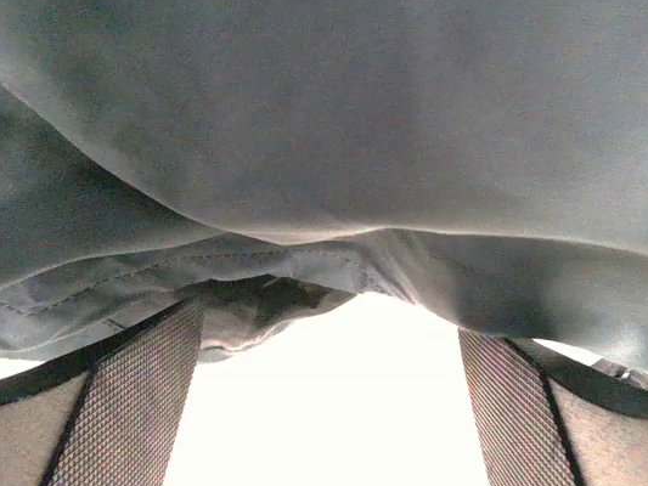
The image puts the spot at <355, 201> at a depth of 7.8 cm.
The image puts the spot at <288, 190> at a depth of 8.1 cm.
The image puts the spot at <518, 413> at a depth of 9.4 cm.
The image puts the spot at <545, 338> at a depth of 9.7 cm.
